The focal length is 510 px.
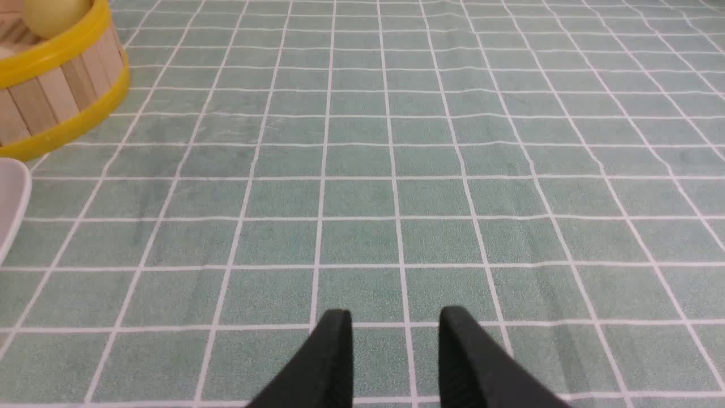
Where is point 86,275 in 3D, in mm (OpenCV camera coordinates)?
(-156, 34, 281)

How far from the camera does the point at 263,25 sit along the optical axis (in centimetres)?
53.1

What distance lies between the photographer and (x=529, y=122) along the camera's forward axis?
40.5 cm

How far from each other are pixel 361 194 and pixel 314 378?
255 millimetres

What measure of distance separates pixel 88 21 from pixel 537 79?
1.185 feet

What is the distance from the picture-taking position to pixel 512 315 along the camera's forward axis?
26.7cm

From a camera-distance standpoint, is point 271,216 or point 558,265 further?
point 271,216

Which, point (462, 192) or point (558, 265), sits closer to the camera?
point (558, 265)

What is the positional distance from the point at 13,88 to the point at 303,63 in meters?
0.225

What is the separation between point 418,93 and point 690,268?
0.786ft

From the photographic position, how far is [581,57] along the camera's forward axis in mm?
490

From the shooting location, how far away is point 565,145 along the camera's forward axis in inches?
15.03

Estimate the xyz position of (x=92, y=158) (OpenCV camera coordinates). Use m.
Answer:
(-0.196, -0.038, 0.360)

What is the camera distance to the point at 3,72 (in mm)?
320

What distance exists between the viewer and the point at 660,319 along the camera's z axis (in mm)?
267

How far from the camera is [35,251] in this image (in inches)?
11.57

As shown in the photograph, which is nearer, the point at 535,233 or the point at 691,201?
the point at 535,233

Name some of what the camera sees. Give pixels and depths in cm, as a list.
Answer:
- basket (56, 85): 35.1 cm
